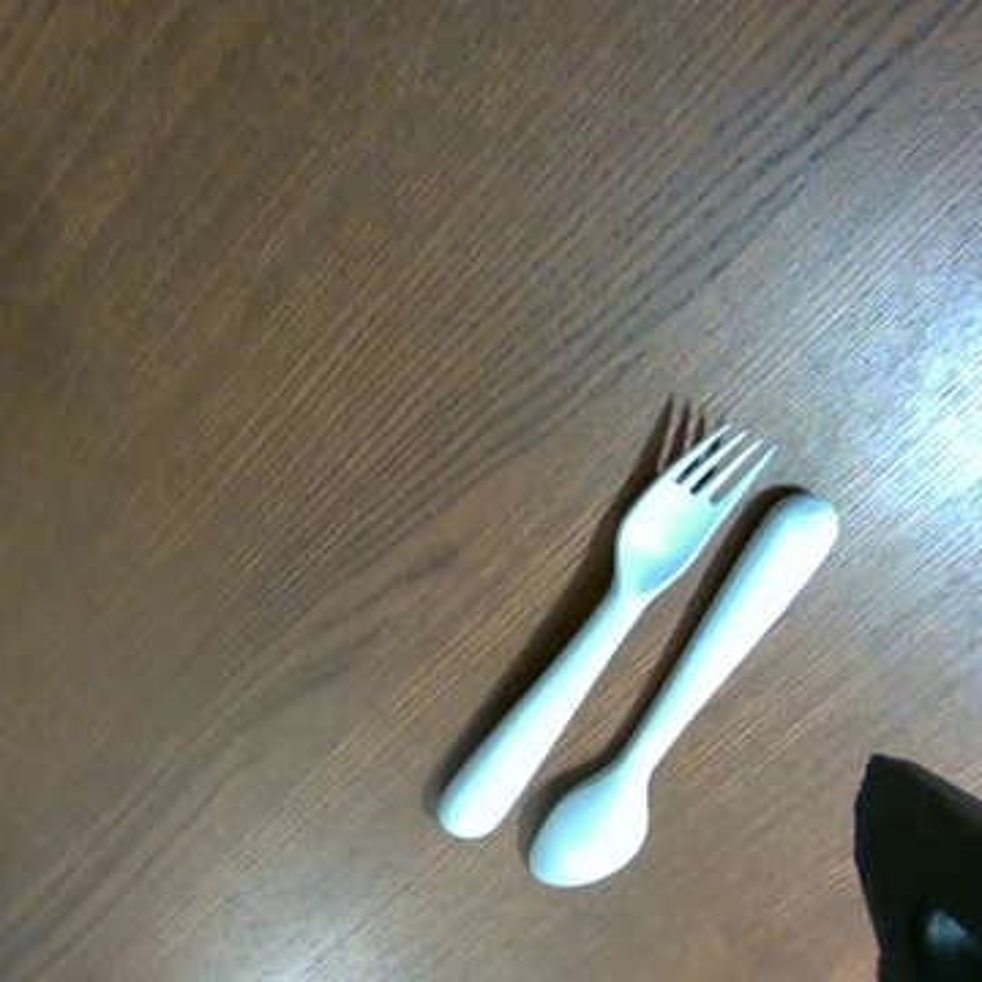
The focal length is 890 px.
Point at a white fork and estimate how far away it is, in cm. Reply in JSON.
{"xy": [675, 516], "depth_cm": 25.4}
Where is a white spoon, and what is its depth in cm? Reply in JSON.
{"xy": [596, 822], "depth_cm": 29.1}
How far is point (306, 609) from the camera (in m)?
0.271
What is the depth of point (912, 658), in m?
0.277
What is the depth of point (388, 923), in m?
0.316
